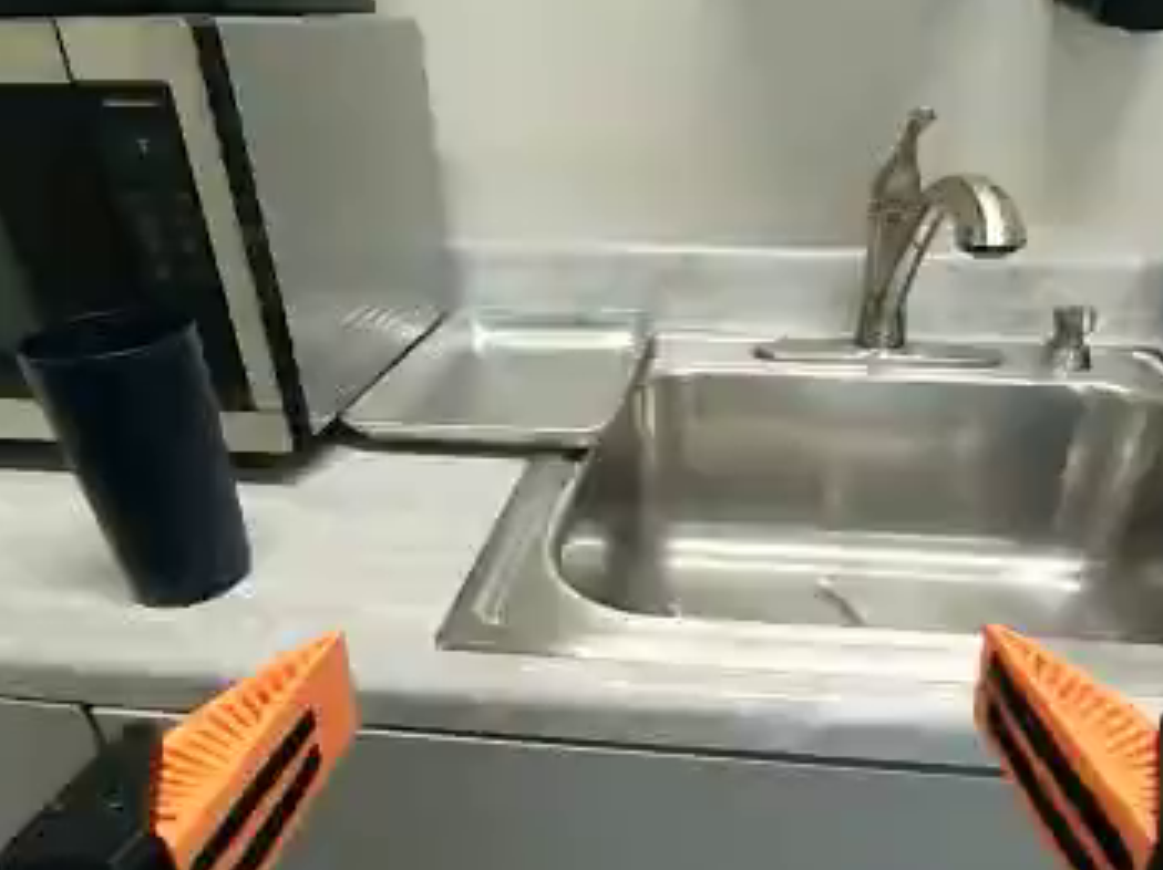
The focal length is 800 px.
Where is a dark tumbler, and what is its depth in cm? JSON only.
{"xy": [121, 386], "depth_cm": 41.4}
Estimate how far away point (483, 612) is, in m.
0.482
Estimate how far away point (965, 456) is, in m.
0.833
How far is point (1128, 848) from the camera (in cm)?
12.2
